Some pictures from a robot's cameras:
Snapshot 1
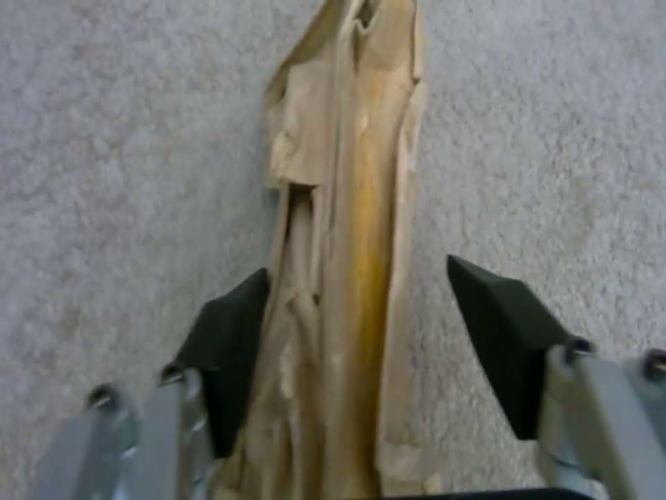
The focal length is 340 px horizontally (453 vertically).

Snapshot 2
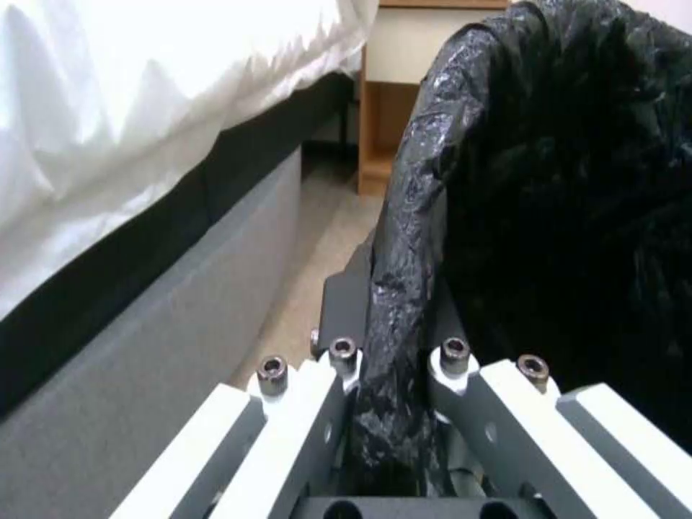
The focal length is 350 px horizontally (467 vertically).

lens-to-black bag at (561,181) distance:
7 in
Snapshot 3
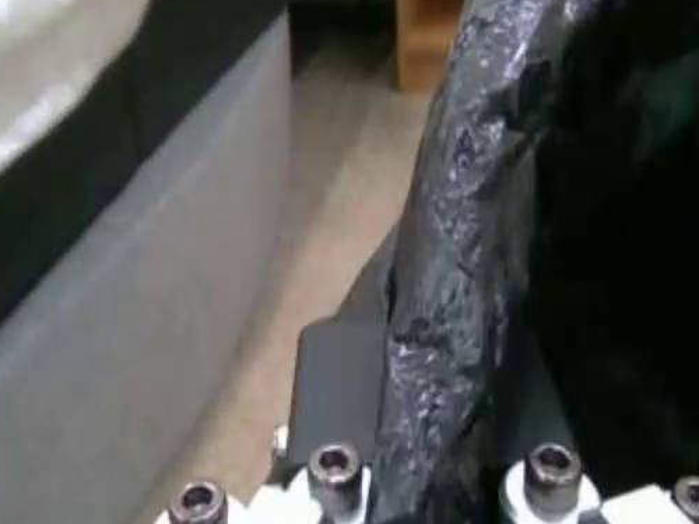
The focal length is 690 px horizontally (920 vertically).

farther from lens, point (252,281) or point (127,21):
Point (252,281)
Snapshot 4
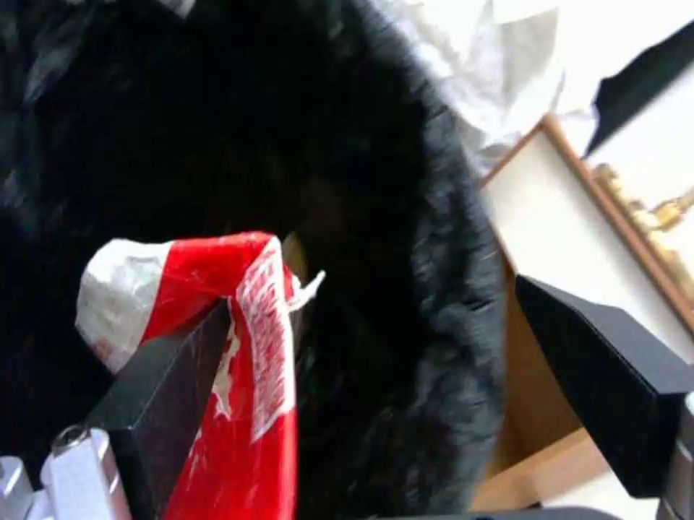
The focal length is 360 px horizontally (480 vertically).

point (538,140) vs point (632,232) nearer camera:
Point (632,232)
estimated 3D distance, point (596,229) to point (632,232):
2 in
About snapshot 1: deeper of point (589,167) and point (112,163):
Point (589,167)
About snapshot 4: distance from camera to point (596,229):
21 in
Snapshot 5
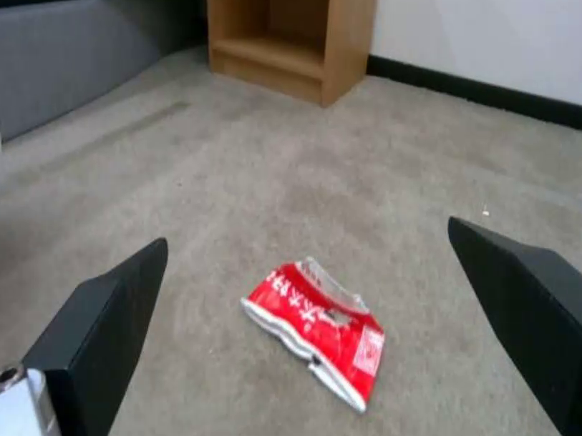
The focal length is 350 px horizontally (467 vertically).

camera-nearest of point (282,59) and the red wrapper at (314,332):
The red wrapper at (314,332)
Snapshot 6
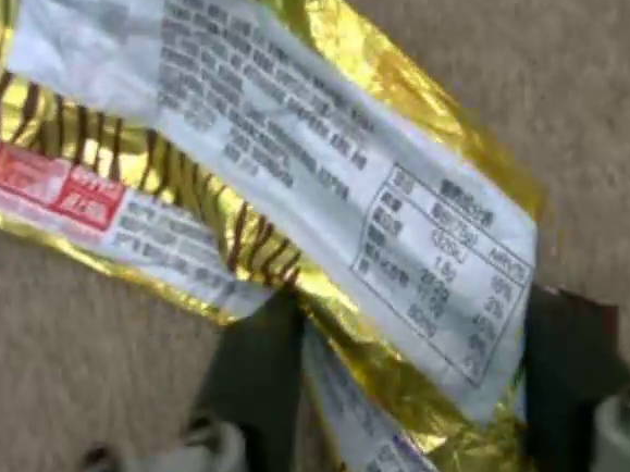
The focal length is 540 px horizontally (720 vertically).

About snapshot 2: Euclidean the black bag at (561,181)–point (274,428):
7 in
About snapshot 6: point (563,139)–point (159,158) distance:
4 in
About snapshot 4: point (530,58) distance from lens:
21 in
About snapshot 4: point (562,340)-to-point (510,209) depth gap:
22 in
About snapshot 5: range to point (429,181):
27 in
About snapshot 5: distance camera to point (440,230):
23 in
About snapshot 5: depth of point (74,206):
22 in
